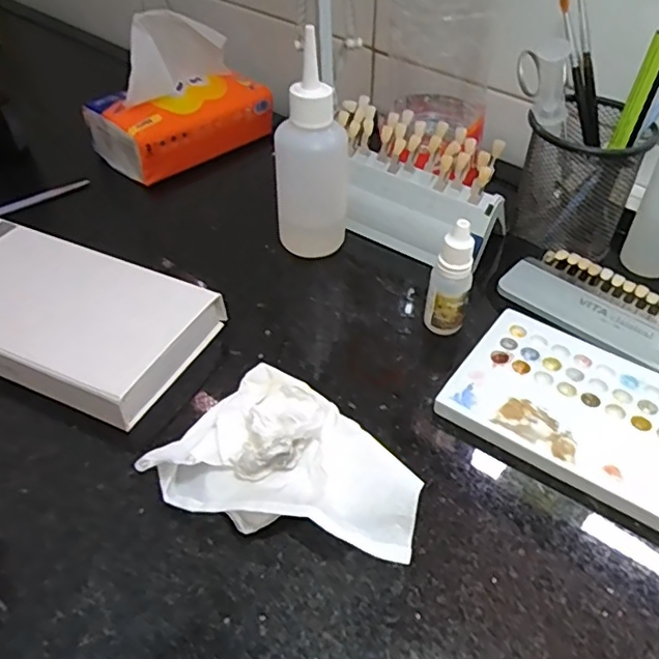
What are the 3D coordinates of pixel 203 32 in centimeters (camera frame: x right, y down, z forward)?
(-12.8, -30.3, 61.1)

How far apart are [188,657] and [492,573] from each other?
132 mm

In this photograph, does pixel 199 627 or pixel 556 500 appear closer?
pixel 199 627

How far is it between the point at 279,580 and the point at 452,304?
0.18m

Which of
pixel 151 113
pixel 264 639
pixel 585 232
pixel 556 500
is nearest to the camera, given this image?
pixel 264 639

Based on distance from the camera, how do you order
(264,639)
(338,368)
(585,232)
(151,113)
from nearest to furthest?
(264,639) < (338,368) < (585,232) < (151,113)

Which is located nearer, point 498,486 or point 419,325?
point 498,486

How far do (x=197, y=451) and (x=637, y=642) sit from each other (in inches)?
8.27

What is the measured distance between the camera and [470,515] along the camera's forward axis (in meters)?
0.28

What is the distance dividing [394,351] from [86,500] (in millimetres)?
183

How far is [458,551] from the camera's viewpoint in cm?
26.8

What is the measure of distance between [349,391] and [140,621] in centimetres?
15.1

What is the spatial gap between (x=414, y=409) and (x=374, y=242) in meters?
0.16

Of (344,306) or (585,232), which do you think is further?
(585,232)

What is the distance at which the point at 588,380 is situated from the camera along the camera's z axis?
1.074 feet

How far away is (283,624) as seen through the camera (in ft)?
0.81

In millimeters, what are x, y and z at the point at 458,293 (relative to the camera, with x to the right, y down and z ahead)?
(77, -21, 346)

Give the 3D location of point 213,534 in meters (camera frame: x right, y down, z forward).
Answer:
(-0.053, 0.094, 0.276)

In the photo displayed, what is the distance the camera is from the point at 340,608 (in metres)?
0.25

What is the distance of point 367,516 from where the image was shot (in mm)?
253

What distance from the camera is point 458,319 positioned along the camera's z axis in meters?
0.36

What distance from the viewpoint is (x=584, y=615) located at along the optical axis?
0.24 metres

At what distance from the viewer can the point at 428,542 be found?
271 mm
